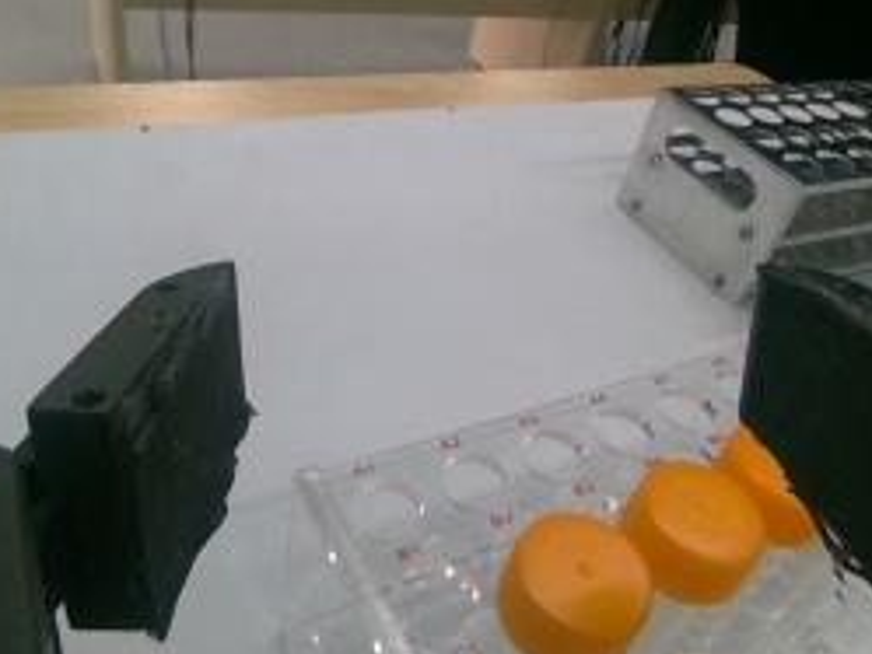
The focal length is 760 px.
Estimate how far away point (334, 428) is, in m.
0.281
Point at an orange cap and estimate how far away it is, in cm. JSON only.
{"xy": [572, 578], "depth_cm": 10.7}
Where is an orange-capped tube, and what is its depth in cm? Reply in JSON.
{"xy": [744, 463], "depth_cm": 13.1}
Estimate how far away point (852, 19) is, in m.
1.302
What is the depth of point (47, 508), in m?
0.066
